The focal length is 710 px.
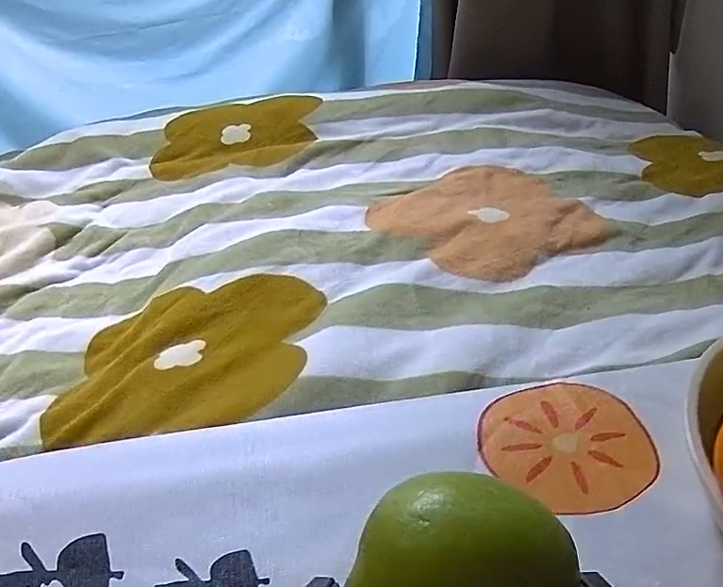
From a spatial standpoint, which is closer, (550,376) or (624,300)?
(550,376)

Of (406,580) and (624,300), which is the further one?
(624,300)

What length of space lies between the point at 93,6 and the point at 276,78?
1.448 feet

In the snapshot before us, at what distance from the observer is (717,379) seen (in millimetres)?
291

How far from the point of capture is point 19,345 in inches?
28.41

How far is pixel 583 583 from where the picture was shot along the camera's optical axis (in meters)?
0.121

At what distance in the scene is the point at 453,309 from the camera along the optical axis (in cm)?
69.6

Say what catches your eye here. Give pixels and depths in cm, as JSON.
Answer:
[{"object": "fruit-print cloth", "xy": [91, 514], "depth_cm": 28.4}]

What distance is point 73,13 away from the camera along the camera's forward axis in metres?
1.322

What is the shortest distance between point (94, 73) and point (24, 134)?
8.02 inches

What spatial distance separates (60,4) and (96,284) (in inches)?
33.18

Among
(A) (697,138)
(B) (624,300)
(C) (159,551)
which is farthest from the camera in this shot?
(A) (697,138)

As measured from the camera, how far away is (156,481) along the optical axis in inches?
11.84

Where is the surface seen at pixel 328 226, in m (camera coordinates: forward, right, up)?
(0.850, -0.041, 0.081)

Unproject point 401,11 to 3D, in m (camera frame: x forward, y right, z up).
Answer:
(1.491, 0.070, 0.637)

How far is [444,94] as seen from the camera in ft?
3.865

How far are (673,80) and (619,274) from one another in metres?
0.866

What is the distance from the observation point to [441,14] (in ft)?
4.619
